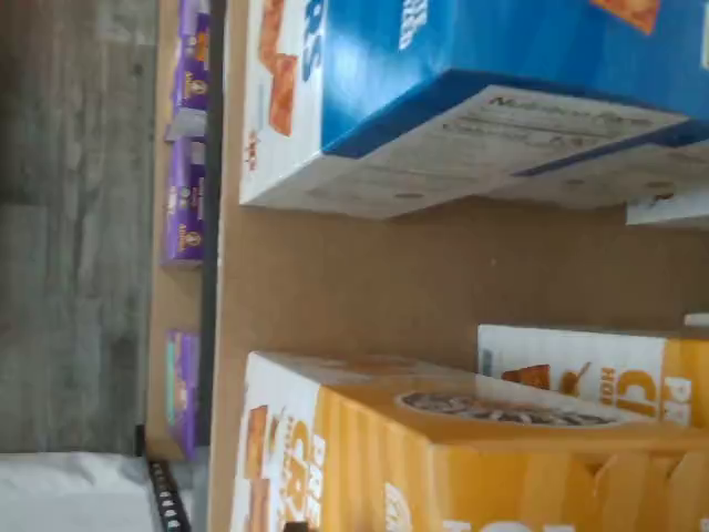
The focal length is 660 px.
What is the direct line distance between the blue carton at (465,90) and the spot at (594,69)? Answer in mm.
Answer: around 23 millimetres
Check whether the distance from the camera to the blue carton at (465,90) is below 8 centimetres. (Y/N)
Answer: N
